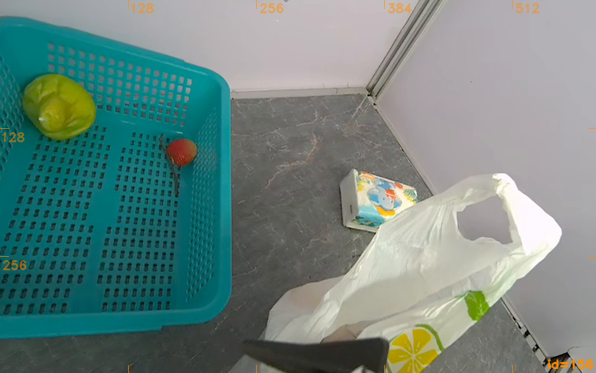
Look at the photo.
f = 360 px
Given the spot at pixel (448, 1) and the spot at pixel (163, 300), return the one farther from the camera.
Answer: The spot at pixel (448, 1) is further away.
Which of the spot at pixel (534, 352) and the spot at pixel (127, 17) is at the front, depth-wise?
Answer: The spot at pixel (127, 17) is closest.
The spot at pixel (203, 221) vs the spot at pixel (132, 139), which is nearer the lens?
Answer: That's the spot at pixel (203, 221).
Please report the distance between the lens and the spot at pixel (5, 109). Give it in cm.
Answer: 49.2 cm or so.
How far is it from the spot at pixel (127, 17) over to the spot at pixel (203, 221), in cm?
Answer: Best guess: 29.1 cm.
